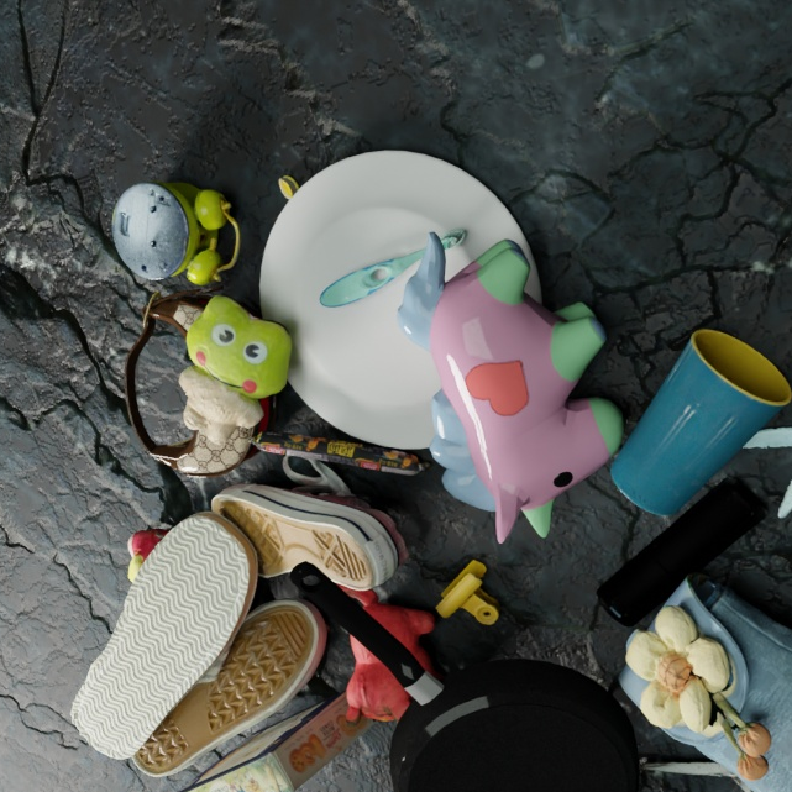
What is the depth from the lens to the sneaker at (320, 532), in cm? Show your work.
Edges: (247, 484), (376, 590)
Real size across the view ≈ 14.4 cm
Size in the image = √((376 - 247)² + (590 - 484)²) = 167 px
Focal length ≈ 1130 px
Distance = focal length · real size / size in the image = 1130 · 14.4 / 167 = 97.4 cm
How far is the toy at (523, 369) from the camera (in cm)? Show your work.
Edges: (430, 236), (506, 540)
Real size across the view ≈ 23.1 cm
Size in the image = √((506 - 430)² + (540 - 236)²) = 313 px
Distance = focal length · real size / size in the image = 1130 · 23.1 / 313 = 83.4 cm
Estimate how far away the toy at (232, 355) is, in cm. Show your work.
Edges: (188, 326), (286, 384)
Real size across the view ≈ 9.4 cm
Size in the image = √((286 - 188)² + (384 - 326)²) = 114 px
Distance = focal length · real size / size in the image = 1130 · 9.4 / 114 = 93.2 cm
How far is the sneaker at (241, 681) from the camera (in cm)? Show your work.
Edges: (303, 601), (159, 777)
Real size across the view ≈ 21.7 cm
Size in the image = √((303 - 159)² + (777 - 601)²) = 227 px
Distance = focal length · real size / size in the image = 1130 · 21.7 / 227 = 108.0 cm
